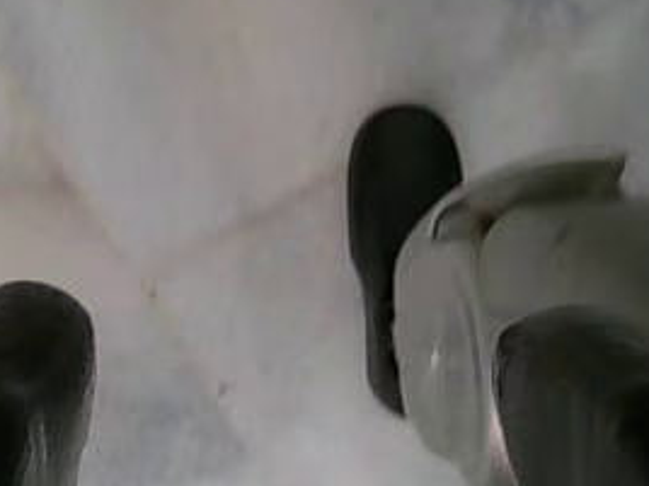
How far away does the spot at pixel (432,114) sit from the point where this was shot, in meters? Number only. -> 0.601
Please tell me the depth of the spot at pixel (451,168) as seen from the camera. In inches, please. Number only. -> 23.5
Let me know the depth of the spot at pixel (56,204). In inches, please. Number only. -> 23.7
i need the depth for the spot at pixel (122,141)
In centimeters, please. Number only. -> 59.7
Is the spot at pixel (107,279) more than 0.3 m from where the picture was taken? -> Yes
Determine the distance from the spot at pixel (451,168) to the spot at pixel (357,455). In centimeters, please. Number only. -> 19.3
